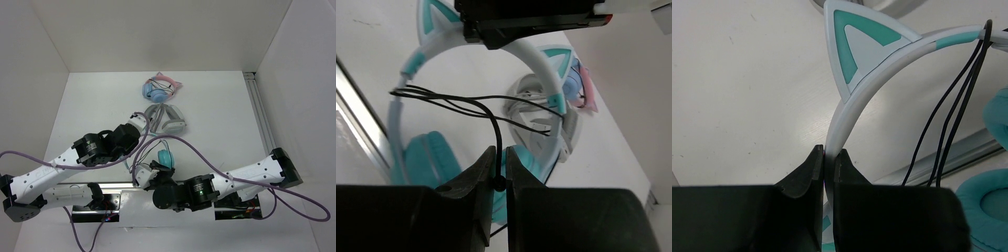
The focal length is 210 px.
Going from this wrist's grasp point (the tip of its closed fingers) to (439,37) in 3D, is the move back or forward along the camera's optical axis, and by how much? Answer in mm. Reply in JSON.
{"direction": "forward", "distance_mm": 36}

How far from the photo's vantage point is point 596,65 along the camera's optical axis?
0.752 metres

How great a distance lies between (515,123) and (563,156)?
0.125 m

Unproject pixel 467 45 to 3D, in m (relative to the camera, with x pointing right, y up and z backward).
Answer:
(-0.095, 0.184, -0.480)

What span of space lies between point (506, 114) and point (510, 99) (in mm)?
44

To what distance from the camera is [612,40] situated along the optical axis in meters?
0.679

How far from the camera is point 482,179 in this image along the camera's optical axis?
86 millimetres

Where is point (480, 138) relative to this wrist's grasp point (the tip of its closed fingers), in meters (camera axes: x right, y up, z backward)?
(-0.052, -0.011, -0.280)

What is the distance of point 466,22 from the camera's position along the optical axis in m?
0.132

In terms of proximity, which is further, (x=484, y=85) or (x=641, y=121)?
(x=641, y=121)

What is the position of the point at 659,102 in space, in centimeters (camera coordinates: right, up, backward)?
(49.9, 7.4, -67.5)

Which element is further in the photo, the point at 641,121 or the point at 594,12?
the point at 641,121

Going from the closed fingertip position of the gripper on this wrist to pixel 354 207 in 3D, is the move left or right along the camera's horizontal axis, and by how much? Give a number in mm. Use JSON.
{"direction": "left", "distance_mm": 18}

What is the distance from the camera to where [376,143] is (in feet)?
1.056

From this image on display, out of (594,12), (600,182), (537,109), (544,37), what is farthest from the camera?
(544,37)

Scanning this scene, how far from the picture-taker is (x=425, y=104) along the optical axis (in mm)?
383

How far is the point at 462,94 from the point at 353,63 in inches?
7.50

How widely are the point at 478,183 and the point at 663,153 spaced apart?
87.9cm

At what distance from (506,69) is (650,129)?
57.4 centimetres

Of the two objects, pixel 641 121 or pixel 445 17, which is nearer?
pixel 445 17

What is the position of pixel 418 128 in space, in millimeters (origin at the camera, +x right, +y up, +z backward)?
(-159, -7, -363)

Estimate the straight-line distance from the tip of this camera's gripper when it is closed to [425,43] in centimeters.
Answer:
12.1

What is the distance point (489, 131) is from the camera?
1.468ft

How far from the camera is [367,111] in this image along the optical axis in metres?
0.327

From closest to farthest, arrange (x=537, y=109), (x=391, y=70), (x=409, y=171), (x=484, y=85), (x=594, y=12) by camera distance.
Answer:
(x=594, y=12)
(x=409, y=171)
(x=391, y=70)
(x=484, y=85)
(x=537, y=109)

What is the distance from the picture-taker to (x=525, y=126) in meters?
0.442

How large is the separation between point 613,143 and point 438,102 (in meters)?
0.635
